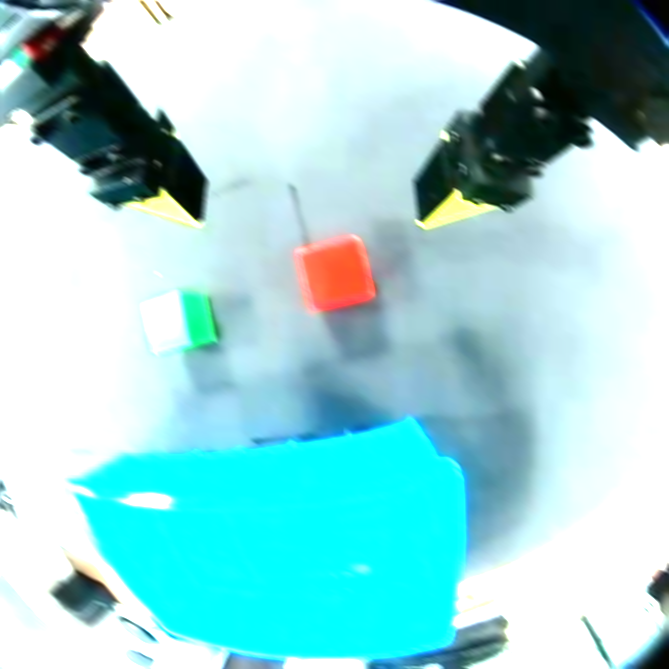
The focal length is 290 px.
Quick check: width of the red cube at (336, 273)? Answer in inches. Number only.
1.2
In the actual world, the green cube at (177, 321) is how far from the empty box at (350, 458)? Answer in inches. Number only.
4.4
